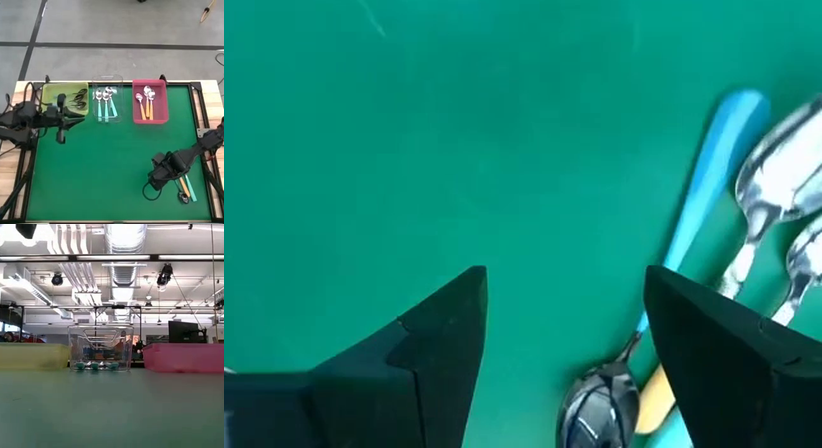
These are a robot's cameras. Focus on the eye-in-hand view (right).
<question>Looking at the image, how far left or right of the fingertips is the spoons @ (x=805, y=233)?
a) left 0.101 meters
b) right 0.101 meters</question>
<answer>b</answer>
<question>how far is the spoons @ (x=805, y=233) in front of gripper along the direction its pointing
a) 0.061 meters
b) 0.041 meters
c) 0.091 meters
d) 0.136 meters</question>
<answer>a</answer>
